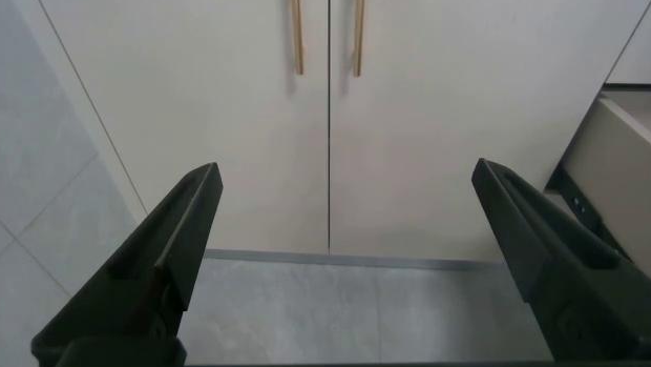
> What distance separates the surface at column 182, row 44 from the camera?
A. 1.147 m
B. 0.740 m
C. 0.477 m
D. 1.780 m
C
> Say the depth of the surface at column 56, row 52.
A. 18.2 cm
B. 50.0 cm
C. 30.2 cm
B
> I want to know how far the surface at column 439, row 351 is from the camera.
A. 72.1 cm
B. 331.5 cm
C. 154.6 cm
A
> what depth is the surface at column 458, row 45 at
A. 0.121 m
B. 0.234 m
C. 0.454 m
C
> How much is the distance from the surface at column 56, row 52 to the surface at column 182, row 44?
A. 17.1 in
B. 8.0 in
B
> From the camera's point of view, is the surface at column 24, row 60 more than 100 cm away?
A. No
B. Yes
A
